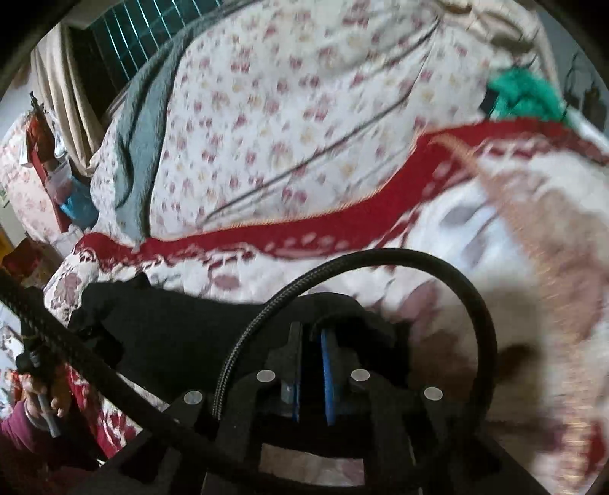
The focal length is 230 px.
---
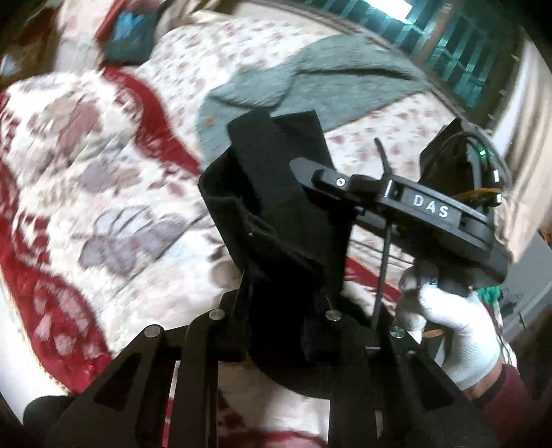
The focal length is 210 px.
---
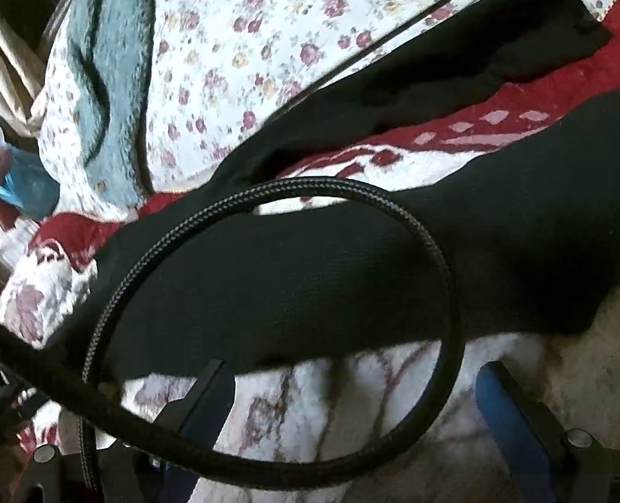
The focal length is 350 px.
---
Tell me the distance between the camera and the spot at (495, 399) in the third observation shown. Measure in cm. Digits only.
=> 8.7
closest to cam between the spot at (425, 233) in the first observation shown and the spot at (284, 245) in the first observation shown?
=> spot at (425, 233) in the first observation shown
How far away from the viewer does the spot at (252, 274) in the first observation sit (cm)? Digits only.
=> 31.1
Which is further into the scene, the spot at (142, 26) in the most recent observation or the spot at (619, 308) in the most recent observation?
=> spot at (142, 26) in the most recent observation
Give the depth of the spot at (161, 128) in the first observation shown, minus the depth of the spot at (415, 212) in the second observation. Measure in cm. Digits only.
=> 38.1
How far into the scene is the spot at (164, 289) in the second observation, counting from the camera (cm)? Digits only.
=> 19.5
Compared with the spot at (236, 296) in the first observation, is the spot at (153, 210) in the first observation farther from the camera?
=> yes
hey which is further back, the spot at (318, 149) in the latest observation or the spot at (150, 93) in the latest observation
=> spot at (150, 93) in the latest observation
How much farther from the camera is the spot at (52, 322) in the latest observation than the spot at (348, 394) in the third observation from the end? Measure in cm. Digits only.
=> 51.5
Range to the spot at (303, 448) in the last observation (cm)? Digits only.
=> 12.6
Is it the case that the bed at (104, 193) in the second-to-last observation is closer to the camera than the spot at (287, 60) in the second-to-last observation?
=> yes
